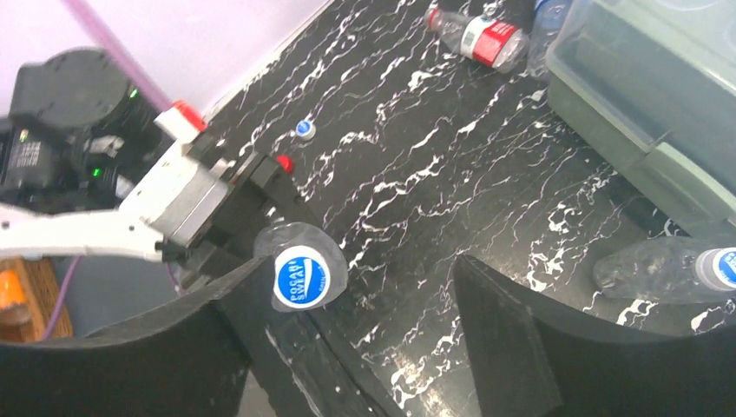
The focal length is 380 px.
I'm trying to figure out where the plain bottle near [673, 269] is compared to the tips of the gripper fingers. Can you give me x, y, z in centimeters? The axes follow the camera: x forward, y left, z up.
(16.1, -25.6, -2.9)

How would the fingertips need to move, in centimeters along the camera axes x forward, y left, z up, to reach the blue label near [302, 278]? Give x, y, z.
(4.0, 3.1, -1.4)

